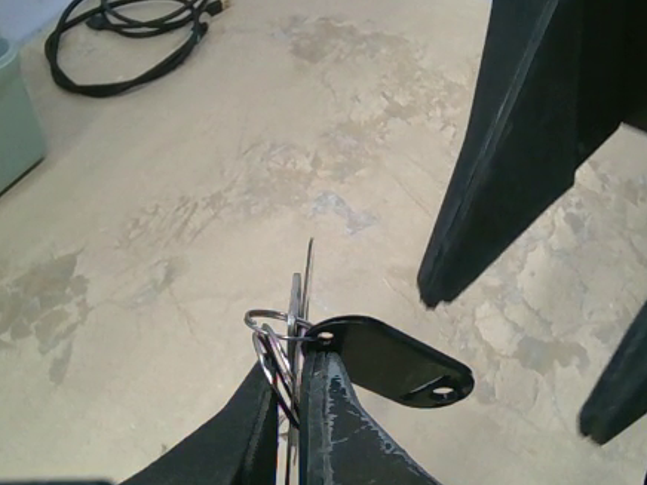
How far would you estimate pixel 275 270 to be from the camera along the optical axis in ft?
1.595

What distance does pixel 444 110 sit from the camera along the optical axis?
23.20 inches

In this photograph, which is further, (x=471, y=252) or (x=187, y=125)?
(x=187, y=125)

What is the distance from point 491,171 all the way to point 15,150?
1.676 feet

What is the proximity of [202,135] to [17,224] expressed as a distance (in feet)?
0.577

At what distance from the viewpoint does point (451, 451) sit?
38.7cm

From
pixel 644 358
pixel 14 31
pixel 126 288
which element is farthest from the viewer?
pixel 14 31

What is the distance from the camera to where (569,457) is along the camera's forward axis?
379 millimetres

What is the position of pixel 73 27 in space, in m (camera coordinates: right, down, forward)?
(-0.281, -0.241, 0.725)

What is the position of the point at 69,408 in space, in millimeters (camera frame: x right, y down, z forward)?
(-170, 111, 425)

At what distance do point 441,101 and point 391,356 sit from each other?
1.605ft

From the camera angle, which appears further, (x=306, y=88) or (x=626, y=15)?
(x=306, y=88)

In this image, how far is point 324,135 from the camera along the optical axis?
579 millimetres

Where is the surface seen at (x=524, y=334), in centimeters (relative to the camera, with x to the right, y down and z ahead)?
(13.9, 6.3, 43.5)

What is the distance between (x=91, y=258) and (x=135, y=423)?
0.153 m

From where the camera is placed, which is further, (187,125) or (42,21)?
(42,21)

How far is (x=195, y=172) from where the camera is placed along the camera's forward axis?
0.560 m

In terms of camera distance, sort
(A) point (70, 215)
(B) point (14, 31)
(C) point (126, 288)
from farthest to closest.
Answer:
1. (B) point (14, 31)
2. (A) point (70, 215)
3. (C) point (126, 288)

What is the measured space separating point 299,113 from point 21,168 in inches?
9.89

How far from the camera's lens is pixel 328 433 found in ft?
0.310

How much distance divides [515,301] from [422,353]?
32.7cm

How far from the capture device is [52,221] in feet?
1.756

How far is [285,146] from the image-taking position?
574mm
